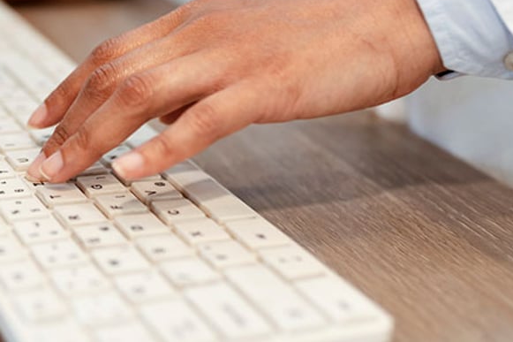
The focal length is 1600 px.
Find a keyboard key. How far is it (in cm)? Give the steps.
Position in the image: (275, 297)
Edges: (233, 268), (316, 327)
Span in pixels = √((316 - 233)² + (327 - 268)²) = 102 px
Actual span ≈ 3.7 cm
Depth = focal length · actual span / span in pixels = 1600 · 3.7 / 102 = 58.0 cm
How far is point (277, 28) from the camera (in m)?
0.679
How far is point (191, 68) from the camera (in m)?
0.670
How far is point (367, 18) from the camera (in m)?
0.680
